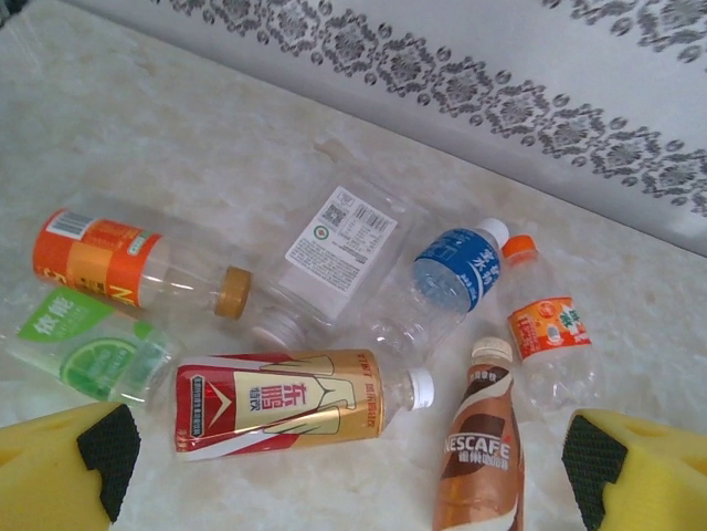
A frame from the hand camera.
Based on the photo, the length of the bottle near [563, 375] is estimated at 0.153 m.
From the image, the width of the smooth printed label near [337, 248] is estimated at 0.060 m.
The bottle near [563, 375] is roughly 0.055 m across.
